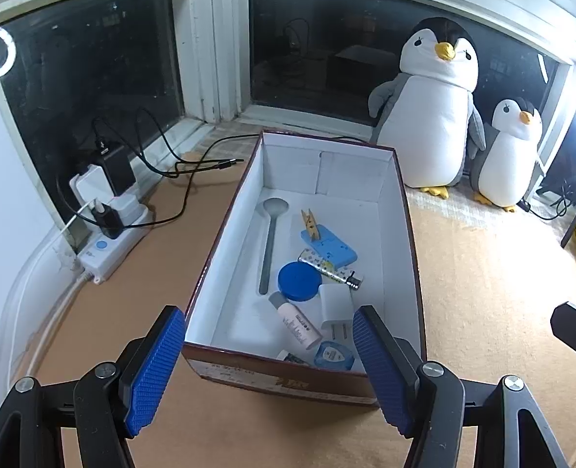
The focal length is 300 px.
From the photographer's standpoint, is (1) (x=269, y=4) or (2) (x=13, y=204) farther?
(1) (x=269, y=4)

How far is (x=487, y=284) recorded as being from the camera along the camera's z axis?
1.195 feet

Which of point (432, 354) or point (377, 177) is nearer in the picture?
point (432, 354)

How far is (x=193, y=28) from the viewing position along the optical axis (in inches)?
17.52

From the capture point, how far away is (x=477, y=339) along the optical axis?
0.308 metres

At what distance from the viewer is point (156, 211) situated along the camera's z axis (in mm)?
427

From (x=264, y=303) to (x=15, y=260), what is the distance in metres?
0.295

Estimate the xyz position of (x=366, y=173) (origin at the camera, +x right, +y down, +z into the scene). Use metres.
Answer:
(0.116, -0.088, 0.425)

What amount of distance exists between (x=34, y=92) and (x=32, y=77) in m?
0.021

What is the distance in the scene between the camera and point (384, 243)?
389mm

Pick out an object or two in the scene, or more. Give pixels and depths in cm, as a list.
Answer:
- patterned tube (331, 271): 35.8 cm
- wooden clothespin (310, 223): 39.9 cm
- blue round lid (298, 281): 34.4 cm
- dark red box (409, 259): 27.2 cm
- blue block (331, 244): 38.2 cm
- small white bottle (297, 322): 30.1 cm

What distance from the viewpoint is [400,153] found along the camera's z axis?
0.461 metres

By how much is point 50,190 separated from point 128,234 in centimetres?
12.9

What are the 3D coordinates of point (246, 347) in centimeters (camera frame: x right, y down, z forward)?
(-4.2, 11.9, 29.8)

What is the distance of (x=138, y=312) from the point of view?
314 mm

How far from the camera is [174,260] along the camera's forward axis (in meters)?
0.369

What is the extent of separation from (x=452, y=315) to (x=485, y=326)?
0.056 metres

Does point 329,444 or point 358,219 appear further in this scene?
point 358,219
